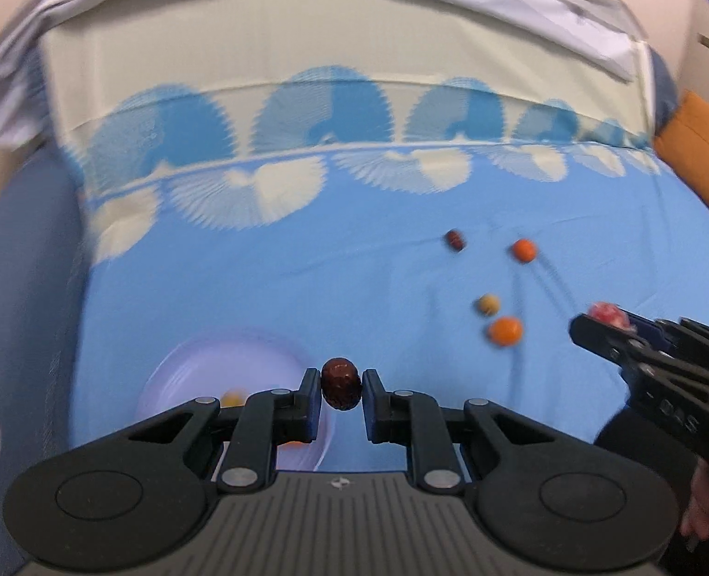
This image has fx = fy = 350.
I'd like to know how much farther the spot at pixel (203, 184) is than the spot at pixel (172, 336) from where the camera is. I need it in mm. approx. 166mm
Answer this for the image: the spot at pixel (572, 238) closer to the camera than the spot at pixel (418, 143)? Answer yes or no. yes
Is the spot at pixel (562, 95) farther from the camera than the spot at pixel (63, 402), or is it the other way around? the spot at pixel (562, 95)
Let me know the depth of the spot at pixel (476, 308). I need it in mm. approx. 422mm
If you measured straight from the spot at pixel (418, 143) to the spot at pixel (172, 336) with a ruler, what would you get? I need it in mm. approx. 581mm
